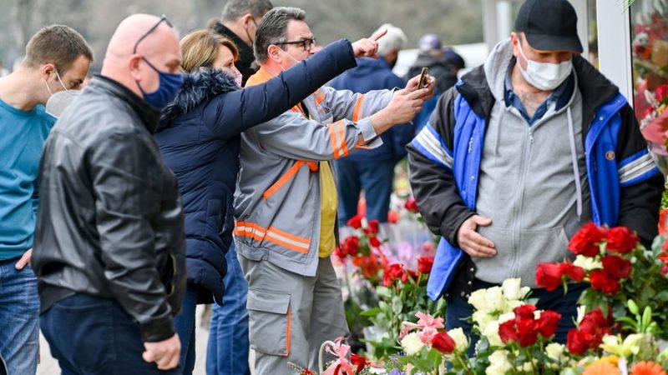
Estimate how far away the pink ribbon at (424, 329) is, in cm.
780.5
